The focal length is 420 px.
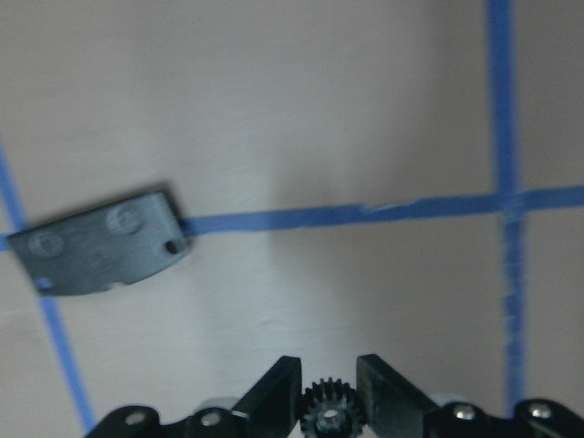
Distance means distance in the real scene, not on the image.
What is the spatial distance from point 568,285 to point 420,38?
5.09 inches

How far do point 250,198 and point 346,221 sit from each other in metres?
0.046

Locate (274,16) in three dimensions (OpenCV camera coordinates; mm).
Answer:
(-8, -84, 174)

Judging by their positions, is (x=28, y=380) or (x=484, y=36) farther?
(x=28, y=380)

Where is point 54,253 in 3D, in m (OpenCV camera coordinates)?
(-0.119, 0.016, 0.210)

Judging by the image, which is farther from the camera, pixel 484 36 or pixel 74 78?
pixel 74 78

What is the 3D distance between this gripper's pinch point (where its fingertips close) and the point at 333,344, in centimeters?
5.9

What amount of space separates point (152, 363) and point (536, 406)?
0.196 meters

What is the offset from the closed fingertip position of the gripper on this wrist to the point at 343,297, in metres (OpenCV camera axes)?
(0.012, -0.019, 0.049)

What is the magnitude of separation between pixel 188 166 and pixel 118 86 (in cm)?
4.7

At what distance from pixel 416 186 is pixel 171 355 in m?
0.158

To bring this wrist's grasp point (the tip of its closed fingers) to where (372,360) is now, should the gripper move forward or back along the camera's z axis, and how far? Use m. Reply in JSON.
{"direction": "back", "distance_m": 0.018}

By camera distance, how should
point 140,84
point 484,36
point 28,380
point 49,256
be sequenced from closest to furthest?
point 484,36 → point 140,84 → point 49,256 → point 28,380

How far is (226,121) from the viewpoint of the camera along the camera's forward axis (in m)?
0.189

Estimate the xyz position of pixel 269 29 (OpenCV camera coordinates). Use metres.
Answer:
(-0.010, -0.079, 0.175)

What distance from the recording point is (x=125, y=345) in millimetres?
235

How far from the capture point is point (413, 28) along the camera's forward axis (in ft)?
0.554

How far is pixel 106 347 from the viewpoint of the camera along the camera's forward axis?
0.237m

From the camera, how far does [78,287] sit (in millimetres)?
215

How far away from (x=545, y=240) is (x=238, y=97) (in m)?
0.150

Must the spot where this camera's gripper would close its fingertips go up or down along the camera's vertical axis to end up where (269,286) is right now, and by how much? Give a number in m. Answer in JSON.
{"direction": "up", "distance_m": 0.024}

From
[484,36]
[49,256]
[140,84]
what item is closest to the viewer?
[484,36]

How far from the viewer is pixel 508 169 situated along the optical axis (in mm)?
181

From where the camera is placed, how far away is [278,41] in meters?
0.176

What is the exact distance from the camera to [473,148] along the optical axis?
0.180 metres

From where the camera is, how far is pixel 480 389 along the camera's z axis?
0.709ft
